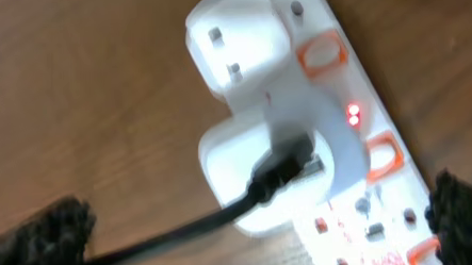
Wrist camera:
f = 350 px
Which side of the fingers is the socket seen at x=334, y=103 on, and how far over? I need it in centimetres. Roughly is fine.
right by 3
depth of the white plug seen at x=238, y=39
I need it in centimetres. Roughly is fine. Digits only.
16
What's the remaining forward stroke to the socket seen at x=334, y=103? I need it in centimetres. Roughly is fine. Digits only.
5
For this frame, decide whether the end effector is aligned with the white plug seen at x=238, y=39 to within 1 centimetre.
no
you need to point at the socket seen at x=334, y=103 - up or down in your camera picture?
up
